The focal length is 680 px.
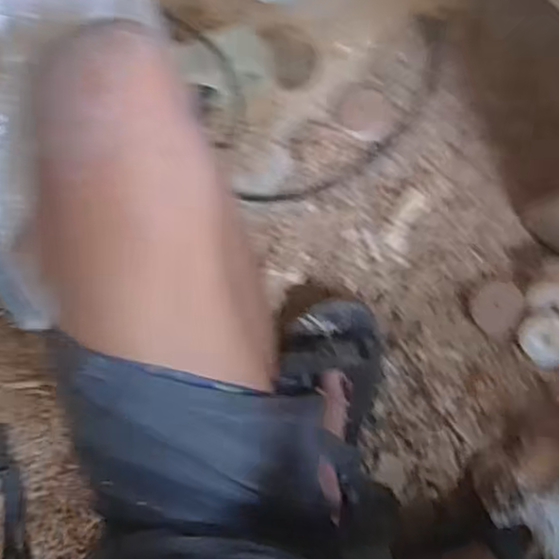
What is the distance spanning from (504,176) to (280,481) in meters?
0.41

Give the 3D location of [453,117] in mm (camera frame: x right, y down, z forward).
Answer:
(178, -165, 702)

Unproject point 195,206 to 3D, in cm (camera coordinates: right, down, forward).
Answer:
(-5.3, -4.5, 43.5)

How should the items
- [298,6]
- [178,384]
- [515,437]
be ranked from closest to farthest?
1. [178,384]
2. [515,437]
3. [298,6]

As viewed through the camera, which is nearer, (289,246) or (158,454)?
(158,454)

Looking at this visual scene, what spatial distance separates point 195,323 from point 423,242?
1.062 ft

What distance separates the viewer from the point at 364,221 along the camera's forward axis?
69.4 centimetres

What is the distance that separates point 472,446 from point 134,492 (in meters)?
0.36

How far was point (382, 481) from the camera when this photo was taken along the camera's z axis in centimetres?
67.1

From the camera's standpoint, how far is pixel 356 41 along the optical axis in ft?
2.33

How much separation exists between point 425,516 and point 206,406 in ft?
1.09

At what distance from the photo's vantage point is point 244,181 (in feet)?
2.32

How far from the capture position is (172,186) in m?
0.43

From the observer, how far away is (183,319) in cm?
43.1

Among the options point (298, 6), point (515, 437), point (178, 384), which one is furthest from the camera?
point (298, 6)

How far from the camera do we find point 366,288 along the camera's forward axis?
0.68 metres

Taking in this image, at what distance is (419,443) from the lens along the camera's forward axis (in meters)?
0.67

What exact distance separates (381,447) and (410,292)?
0.16 meters

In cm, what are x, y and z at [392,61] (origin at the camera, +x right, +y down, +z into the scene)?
(11.6, -22.3, 71.1)

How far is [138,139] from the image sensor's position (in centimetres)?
42.2

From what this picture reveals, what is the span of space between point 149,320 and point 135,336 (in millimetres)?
13

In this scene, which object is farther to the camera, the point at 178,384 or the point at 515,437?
the point at 515,437

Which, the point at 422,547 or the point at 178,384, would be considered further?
the point at 422,547
